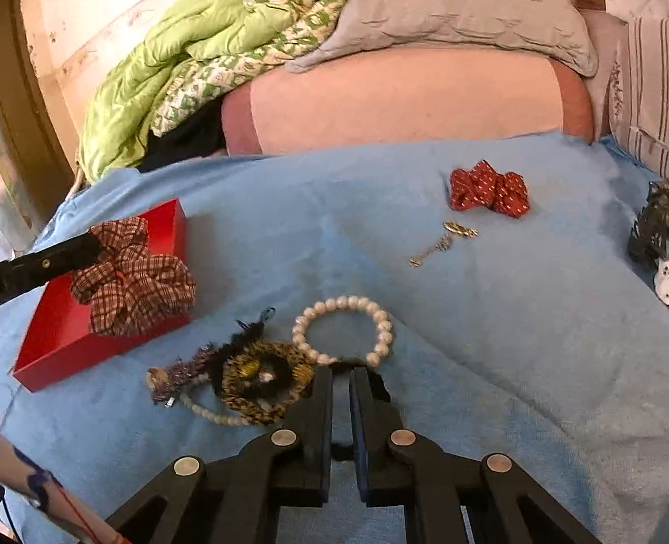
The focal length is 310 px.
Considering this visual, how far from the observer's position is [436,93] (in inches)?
19.59

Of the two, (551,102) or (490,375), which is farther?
(551,102)

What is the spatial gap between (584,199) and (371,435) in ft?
1.311

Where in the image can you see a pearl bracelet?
(341, 330)

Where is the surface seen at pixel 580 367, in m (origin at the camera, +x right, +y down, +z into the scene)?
(0.165, 0.060, 0.153)

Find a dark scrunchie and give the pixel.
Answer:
[662,224]

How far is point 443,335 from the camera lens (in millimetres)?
202

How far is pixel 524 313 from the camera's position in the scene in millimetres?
198

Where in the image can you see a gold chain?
[443, 244]

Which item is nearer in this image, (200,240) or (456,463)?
(456,463)

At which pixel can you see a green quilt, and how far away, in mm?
(179,65), 586 mm

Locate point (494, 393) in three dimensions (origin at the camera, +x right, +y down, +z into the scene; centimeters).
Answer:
(9.5, 7.1, 15.7)

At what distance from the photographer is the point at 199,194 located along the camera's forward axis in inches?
19.48

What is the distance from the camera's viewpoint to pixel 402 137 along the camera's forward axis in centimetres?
54.9

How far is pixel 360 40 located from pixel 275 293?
1.662 feet

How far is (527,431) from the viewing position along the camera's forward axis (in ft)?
0.435

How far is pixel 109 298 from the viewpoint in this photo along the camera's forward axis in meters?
0.140

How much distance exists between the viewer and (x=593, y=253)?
22.5 centimetres

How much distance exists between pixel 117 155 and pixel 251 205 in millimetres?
518

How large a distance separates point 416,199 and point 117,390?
0.364 m

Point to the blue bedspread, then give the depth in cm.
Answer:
(290, 228), 34.4 cm

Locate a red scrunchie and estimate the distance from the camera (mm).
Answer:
[488, 193], 284 mm
